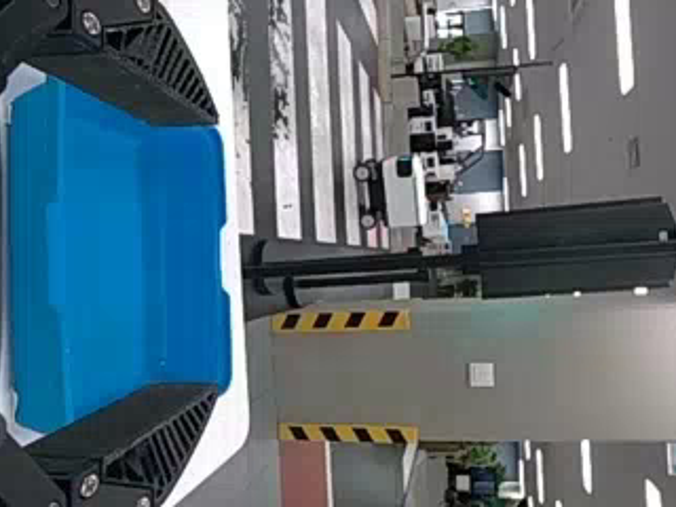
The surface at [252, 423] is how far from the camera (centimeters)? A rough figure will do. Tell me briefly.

239 centimetres from the camera.

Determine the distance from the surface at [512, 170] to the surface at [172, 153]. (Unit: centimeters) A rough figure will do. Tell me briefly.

I'd say 788 centimetres.

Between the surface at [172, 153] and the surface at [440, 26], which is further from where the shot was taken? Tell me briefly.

Looks like the surface at [440, 26].

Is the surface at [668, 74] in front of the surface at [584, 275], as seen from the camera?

no

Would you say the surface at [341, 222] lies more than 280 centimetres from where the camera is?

yes

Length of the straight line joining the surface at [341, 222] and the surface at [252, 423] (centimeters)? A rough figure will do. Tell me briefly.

I'd say 221 centimetres.

